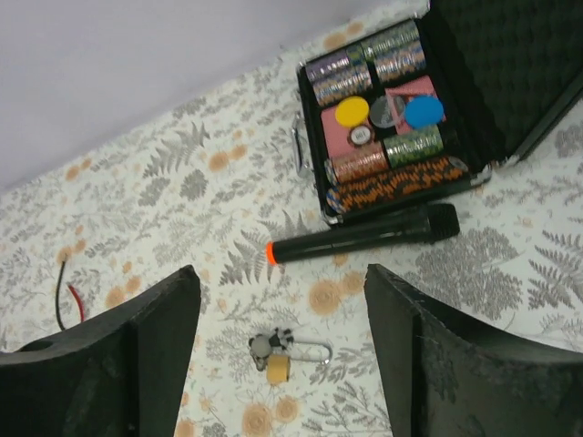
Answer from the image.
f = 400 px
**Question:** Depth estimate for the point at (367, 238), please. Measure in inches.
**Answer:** 18.9 inches.

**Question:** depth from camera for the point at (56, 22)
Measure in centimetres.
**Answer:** 61.5 centimetres.

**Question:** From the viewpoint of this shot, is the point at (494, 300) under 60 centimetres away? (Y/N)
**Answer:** Y.

